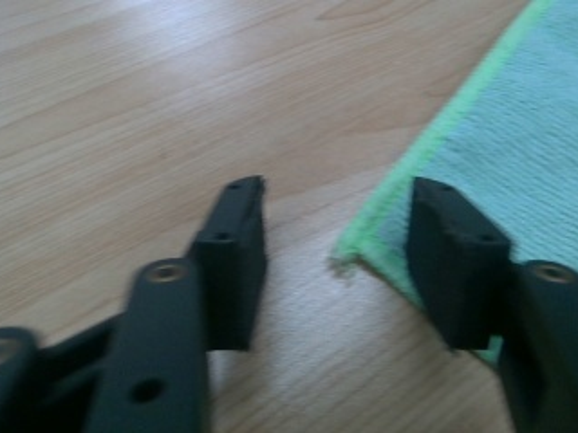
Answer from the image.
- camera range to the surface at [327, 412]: 91 mm
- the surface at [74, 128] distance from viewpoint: 133 mm
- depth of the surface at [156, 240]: 113 mm
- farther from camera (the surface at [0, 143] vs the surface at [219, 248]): the surface at [0, 143]
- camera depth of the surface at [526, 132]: 118 mm
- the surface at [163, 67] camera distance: 145 mm
